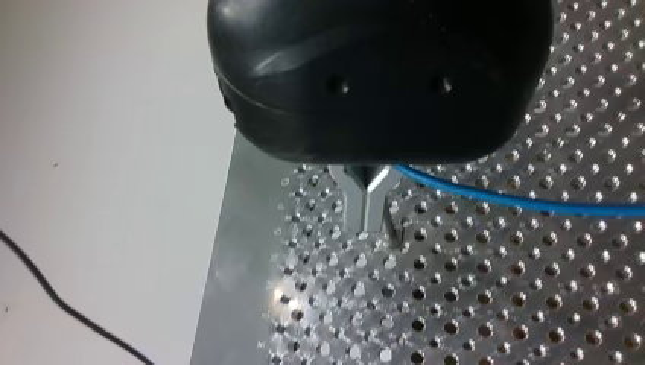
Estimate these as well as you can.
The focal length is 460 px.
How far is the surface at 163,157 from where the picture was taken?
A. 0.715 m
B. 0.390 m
B
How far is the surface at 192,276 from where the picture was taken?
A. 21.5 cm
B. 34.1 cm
B
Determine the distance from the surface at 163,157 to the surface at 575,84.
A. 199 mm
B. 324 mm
B
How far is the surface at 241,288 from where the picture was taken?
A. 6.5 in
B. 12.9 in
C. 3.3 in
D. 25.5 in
B
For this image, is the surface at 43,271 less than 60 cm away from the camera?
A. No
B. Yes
B
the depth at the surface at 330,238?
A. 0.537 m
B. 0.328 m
B
